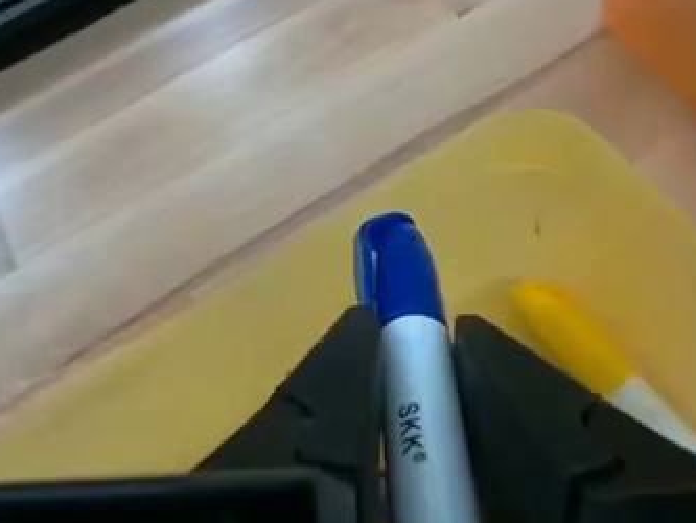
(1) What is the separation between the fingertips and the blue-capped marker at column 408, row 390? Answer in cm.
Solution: 1.8 cm
